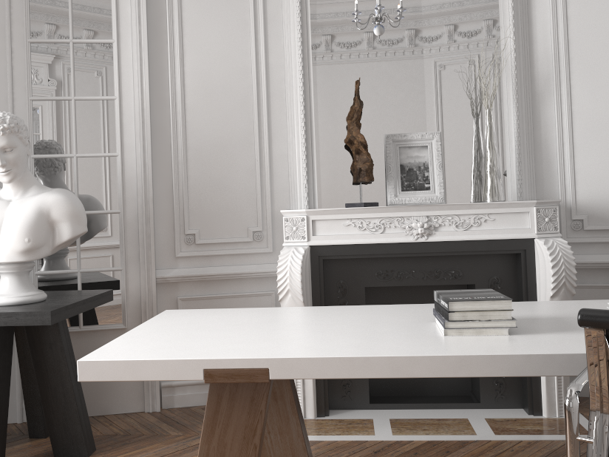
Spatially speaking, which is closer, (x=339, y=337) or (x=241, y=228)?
(x=339, y=337)

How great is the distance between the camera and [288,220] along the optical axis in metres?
3.63

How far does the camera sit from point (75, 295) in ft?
10.9

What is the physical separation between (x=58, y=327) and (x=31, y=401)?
1.76 feet

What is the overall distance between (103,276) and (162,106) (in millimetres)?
1062

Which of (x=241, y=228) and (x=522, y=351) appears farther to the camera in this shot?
(x=241, y=228)

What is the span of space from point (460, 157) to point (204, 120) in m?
1.55

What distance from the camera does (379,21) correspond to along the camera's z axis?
3920 mm

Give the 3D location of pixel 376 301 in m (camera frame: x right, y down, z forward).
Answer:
(0.43, 0.44, 3.97)

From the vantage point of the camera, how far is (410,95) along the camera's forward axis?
3923 millimetres

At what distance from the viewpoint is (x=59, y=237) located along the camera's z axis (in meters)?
3.11

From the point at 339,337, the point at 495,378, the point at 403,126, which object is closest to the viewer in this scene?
the point at 339,337

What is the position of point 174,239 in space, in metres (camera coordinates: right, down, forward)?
(-0.78, 0.07, 3.90)

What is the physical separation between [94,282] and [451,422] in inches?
83.1

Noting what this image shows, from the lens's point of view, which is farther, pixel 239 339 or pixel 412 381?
pixel 412 381

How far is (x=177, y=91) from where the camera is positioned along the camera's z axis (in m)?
3.88

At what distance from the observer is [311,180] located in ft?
13.0

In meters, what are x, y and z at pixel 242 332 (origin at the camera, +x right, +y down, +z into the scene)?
(-0.20, 0.34, 2.15)

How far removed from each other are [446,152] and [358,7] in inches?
40.6

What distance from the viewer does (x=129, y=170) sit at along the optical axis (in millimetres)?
3779

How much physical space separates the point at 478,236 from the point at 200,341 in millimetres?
1985

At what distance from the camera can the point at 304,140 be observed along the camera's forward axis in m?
3.93

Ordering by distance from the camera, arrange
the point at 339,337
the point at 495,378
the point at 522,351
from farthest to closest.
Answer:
the point at 495,378
the point at 339,337
the point at 522,351
